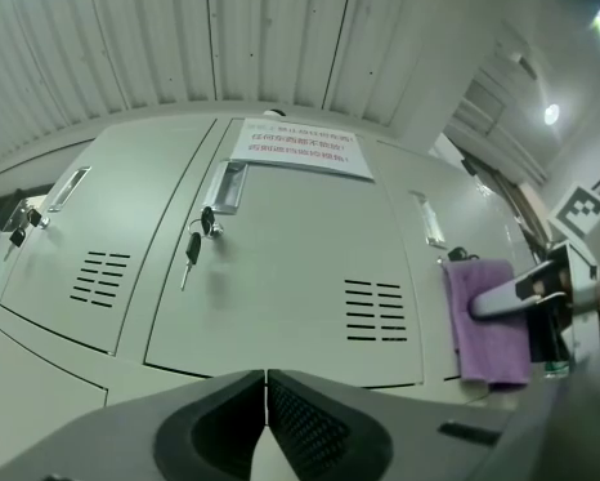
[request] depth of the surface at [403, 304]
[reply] 19.2 centimetres.
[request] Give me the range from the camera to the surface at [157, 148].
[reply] About 26.3 centimetres.
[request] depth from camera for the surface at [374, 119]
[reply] That's 133.2 centimetres.
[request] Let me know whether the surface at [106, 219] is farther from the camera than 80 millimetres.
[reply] yes
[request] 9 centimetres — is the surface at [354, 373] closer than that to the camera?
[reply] no
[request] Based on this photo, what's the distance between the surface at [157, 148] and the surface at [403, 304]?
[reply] Best guess: 41.5 centimetres.
